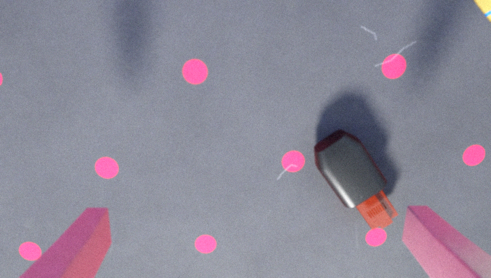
Does the direction the gripper faces take it within 0.7 inches of the plug at (354,177)? Format: JSON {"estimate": false}
which way to nudge the arm for point (323,16), left or right
Format: JSON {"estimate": "right"}
To grab point (205,223), do I steer left or right? Format: JSON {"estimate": "left"}
